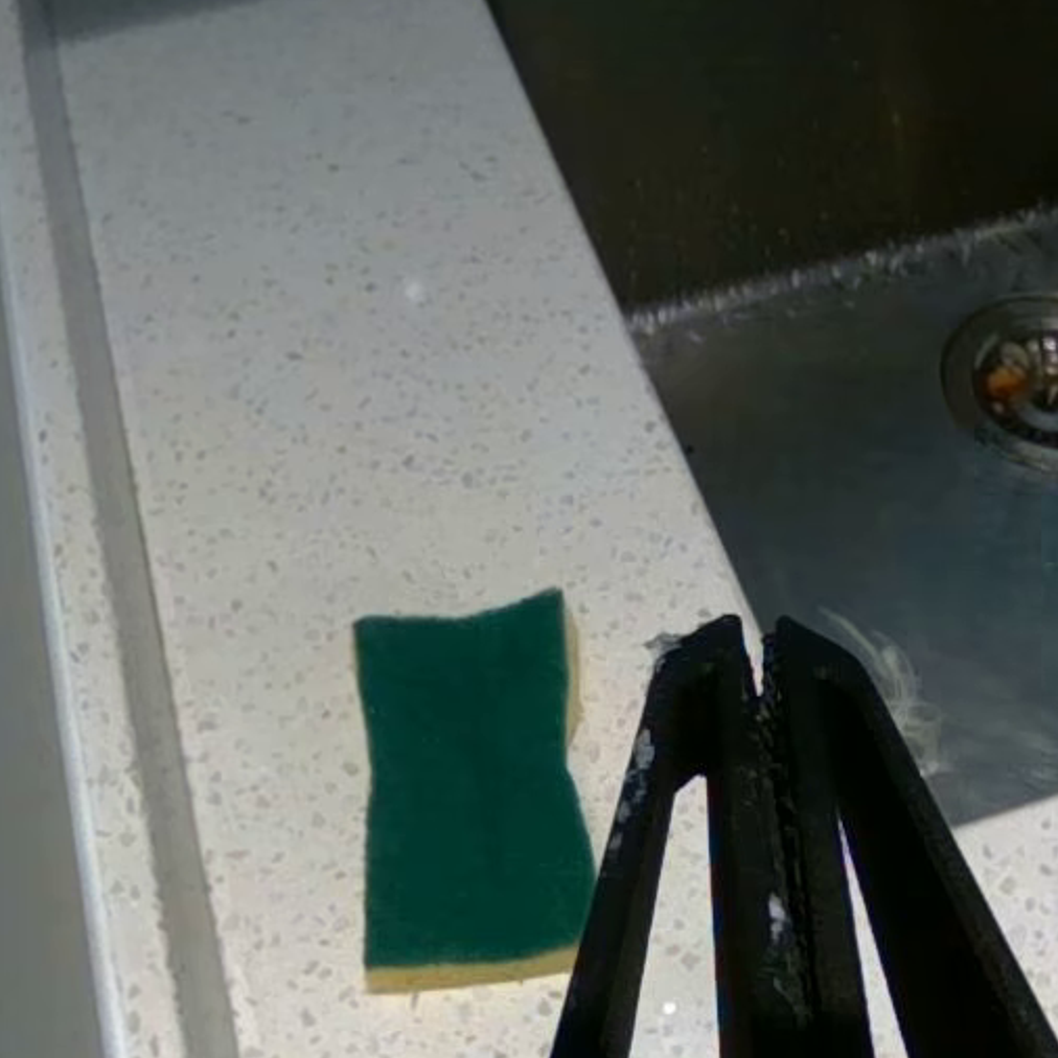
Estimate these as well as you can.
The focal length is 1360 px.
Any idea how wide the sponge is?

5.3 cm.

